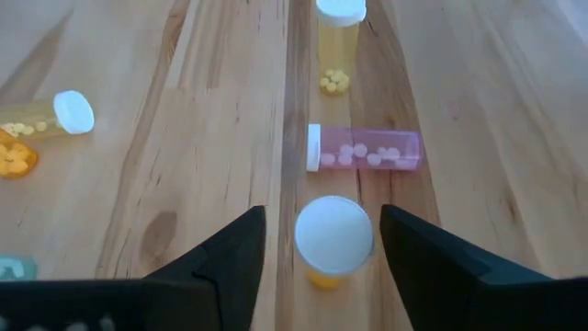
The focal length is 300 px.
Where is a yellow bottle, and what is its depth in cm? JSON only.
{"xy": [60, 115], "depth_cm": 17.6}
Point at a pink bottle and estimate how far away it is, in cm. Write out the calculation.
Pixel: (344, 147)
Edge pixels: (307, 148), (421, 148)
Size in the image = 421 - 307 = 114 px
True size: about 6.4 cm
Distance from the camera = focal length * true size / size in the image = 300 * 6.4 / 114 = 16.8 cm
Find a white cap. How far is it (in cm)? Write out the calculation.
Pixel: (333, 231)
Edge pixels: (334, 196), (334, 275)
Size in the image = 275 - 196 = 79 px
True size: about 2.6 cm
Distance from the camera = focal length * true size / size in the image = 300 * 2.6 / 79 = 9.9 cm
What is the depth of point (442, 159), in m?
0.176
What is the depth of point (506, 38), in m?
0.224
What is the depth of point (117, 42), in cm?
23.7
